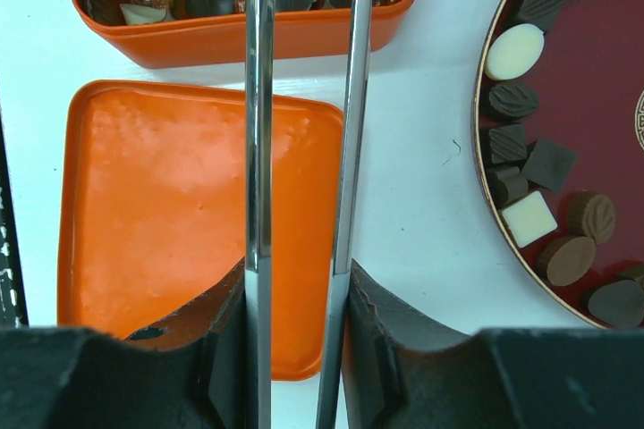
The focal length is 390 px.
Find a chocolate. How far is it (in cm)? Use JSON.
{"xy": [564, 259], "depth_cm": 24.3}
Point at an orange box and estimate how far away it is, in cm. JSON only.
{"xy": [196, 40], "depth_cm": 21.7}
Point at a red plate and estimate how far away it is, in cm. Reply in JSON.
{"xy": [605, 78], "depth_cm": 25.0}
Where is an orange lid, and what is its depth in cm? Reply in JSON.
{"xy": [151, 245], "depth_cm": 26.4}
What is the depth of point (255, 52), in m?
0.093
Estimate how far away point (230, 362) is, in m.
0.083
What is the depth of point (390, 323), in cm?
7.9
